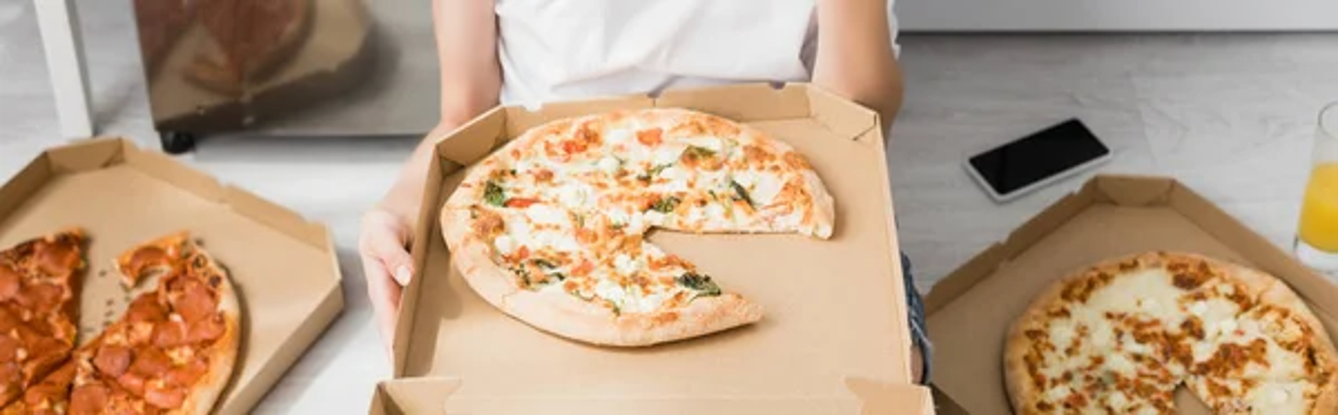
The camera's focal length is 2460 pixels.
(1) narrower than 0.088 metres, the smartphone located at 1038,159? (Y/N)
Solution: Y
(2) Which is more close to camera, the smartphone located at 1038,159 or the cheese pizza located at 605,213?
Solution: cheese pizza
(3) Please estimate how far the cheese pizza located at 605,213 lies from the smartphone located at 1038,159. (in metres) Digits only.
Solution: 1.064
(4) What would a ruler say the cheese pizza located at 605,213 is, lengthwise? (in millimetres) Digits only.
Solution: 261
